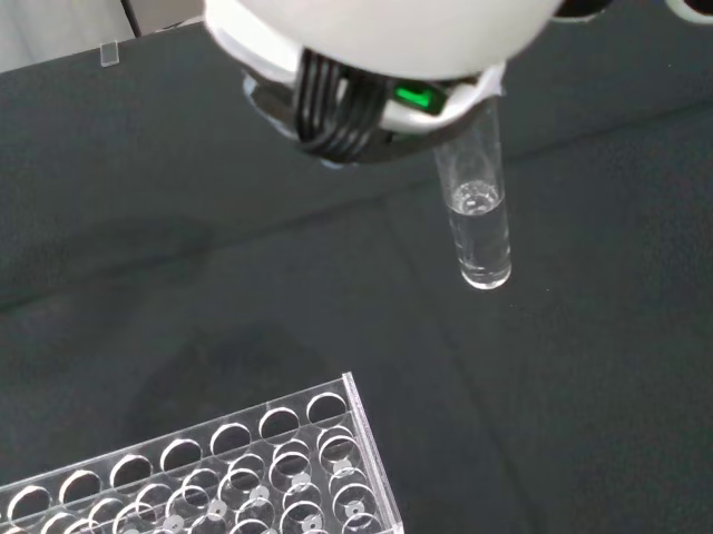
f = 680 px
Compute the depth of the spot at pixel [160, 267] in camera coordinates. 50.0 centimeters
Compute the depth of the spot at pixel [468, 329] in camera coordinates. 44.0 centimeters
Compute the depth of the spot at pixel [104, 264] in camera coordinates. 50.7 centimeters
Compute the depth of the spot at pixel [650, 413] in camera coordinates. 39.1 centimeters
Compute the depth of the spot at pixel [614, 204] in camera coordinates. 49.9 centimeters
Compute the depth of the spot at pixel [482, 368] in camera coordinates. 42.0 centimeters
